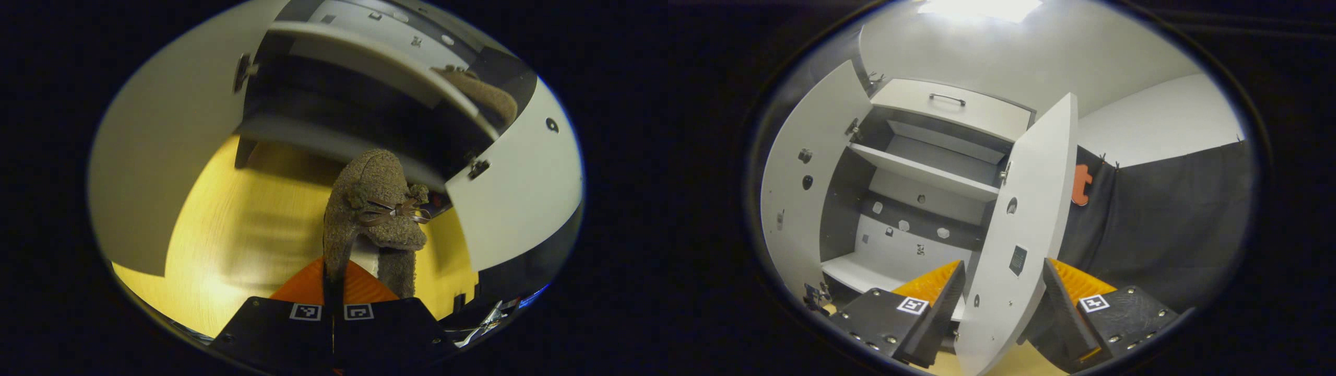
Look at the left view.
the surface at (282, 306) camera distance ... 0.059 metres
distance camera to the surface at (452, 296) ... 0.306 metres
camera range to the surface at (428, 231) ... 0.377 metres
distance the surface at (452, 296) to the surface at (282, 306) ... 0.545 metres
